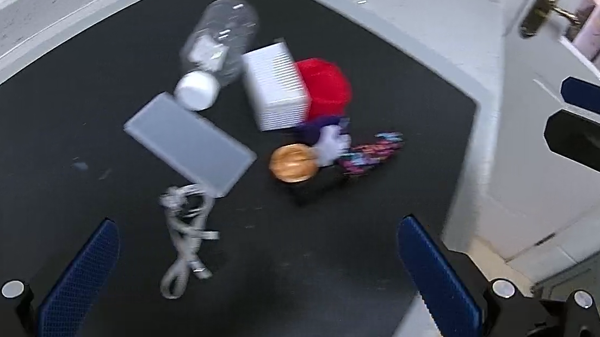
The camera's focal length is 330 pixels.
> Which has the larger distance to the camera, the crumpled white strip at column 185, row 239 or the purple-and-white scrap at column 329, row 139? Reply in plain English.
The more distant is the purple-and-white scrap.
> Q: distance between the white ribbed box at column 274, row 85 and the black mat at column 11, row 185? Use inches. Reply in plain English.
The distance is about 9.8 inches.
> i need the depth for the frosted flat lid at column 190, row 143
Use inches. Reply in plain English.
Maybe 11.0 inches.
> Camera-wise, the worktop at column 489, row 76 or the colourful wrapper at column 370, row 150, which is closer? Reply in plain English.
The colourful wrapper is nearer the lens.
